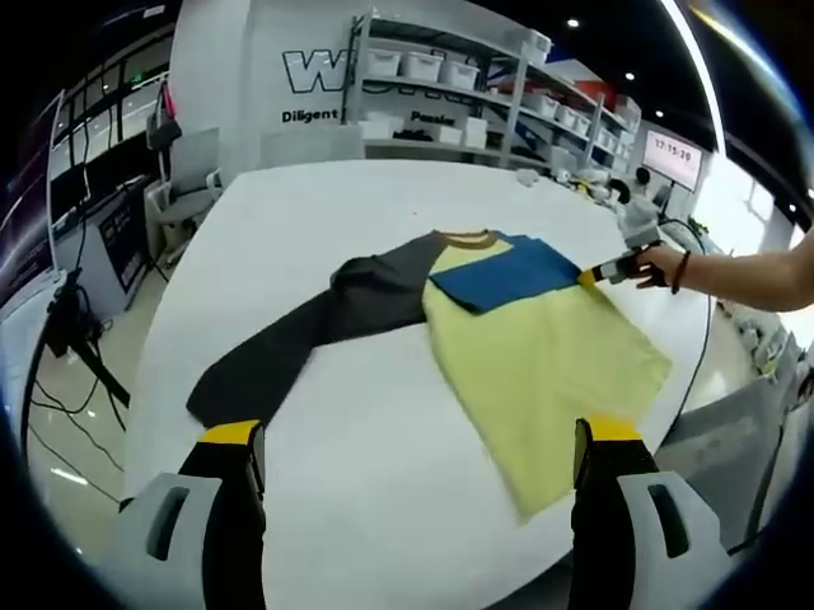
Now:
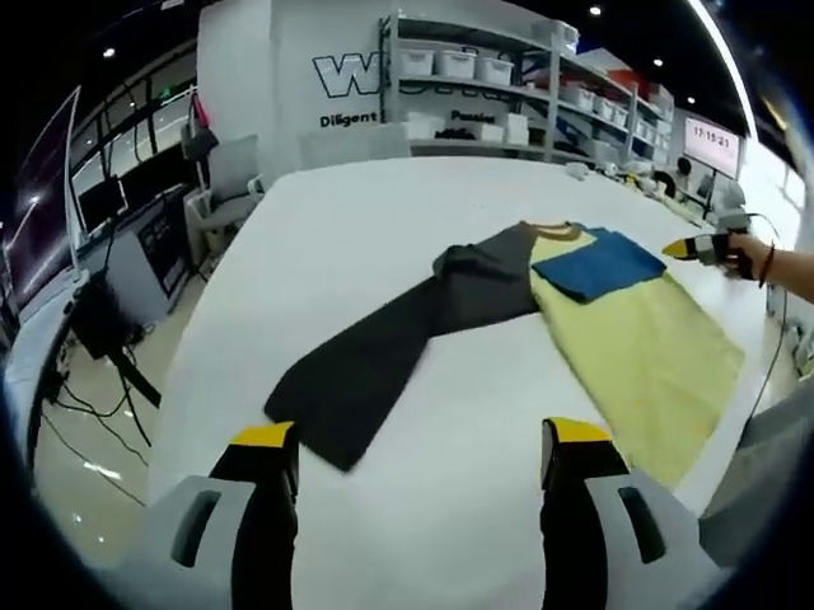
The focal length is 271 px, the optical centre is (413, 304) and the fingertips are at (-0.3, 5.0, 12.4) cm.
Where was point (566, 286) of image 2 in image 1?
[461, 297]
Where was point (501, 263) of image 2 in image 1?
[399, 274]
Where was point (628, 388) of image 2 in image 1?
[511, 401]
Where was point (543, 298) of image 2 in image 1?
[432, 309]
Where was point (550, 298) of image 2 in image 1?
[439, 309]
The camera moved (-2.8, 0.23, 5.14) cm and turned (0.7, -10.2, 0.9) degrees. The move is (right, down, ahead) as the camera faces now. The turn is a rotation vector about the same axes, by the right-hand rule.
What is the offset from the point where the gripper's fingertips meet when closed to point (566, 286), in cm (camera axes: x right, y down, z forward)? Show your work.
Same point in image 1: (461, 297)
Lens distortion: too large to triangulate
Depth by eye ~ 29.2 cm
Right of the camera ~ 18.7 cm
Down from the camera ~ -2.2 cm
From the fingertips = (right, down, depth) - fingertips = (18.7, -2.2, 29.2) - (-0.3, 5.0, 12.4) = (19.0, -7.2, 16.8) cm
Is that point where the fingertips would close? no
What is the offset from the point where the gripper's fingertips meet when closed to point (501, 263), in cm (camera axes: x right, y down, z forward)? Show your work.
Same point in image 1: (399, 274)
Lens distortion: too large to triangulate
Depth by eye ~ 32.7 cm
Right of the camera ~ 11.2 cm
Down from the camera ~ -5.2 cm
From the fingertips = (right, down, depth) - fingertips = (11.2, -5.2, 32.7) - (-0.3, 5.0, 12.4) = (11.5, -10.2, 20.3) cm
Is that point where the fingertips would close? no
